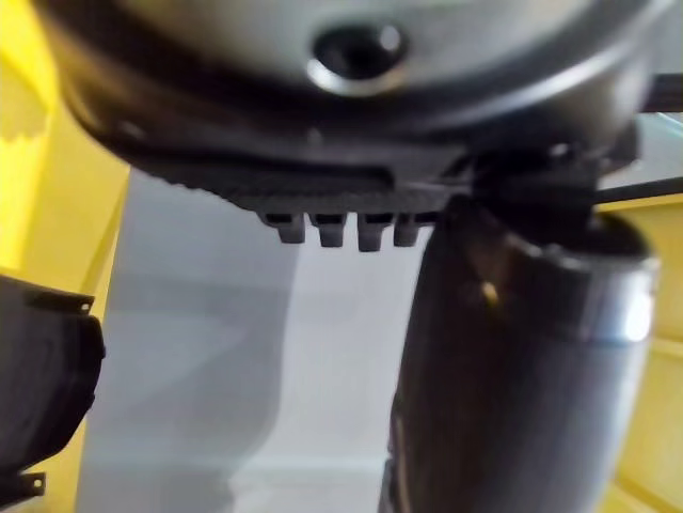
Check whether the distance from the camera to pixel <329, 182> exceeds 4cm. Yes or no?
yes
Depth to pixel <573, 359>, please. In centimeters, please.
I'd estimate 4.4cm.
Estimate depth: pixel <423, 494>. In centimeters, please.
Estimated at 6.3cm.
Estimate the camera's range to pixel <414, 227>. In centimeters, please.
It's roughly 10.9cm from the lens.
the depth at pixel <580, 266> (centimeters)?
Depth: 4.2cm.
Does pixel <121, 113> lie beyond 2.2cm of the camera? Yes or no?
yes
